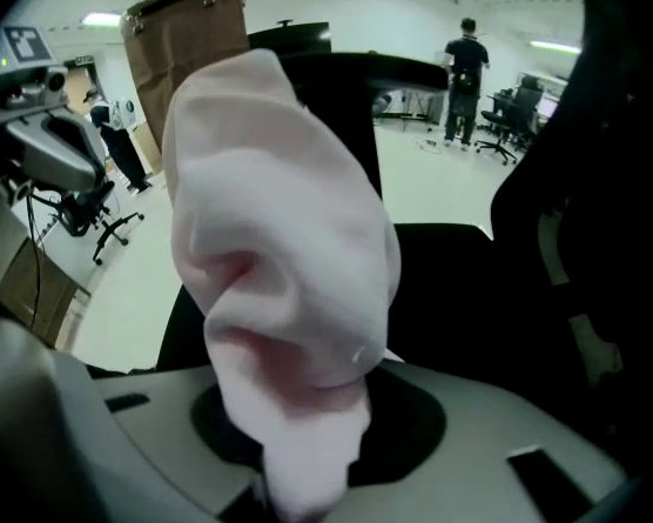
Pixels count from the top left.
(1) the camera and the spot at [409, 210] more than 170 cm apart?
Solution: no
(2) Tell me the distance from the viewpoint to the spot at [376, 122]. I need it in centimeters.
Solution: 251.0
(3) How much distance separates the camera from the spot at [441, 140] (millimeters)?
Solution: 1927
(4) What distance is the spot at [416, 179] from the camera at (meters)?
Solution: 1.249
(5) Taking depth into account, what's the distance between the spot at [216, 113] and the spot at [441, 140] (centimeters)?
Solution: 292.9
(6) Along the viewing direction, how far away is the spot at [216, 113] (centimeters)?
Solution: 9.0
